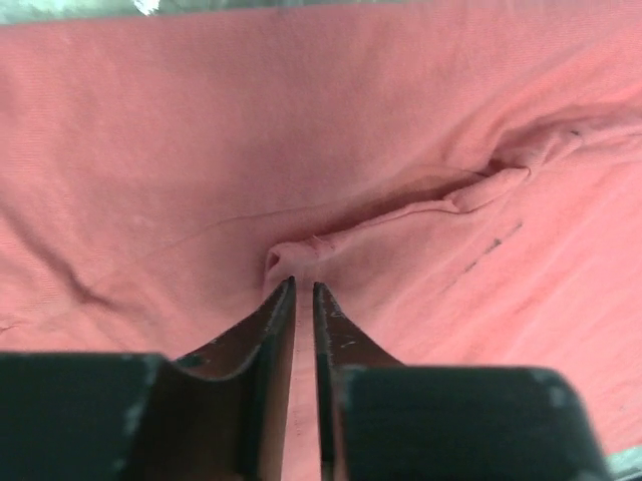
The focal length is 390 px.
**The spot at <439, 51> or the spot at <620, 337>: which one is farther away from the camera?**
spot at <620, 337>

**Where along the depth axis is the spot at <140, 24>, counting from the camera, in centimeters?**
10

**Check which of the spot at <37, 329> and the spot at <204, 427> is farther from the camera.**
spot at <37, 329>

**For the log: distance between the spot at <406, 243> and the spot at <439, 51>, in centimeters?**
7

**Where along the depth axis is the spot at <137, 337>, counting from the camera, in centimeters?**
15

**What's the distance from my viewpoint to the spot at <406, 243>, in centimeters?**
16

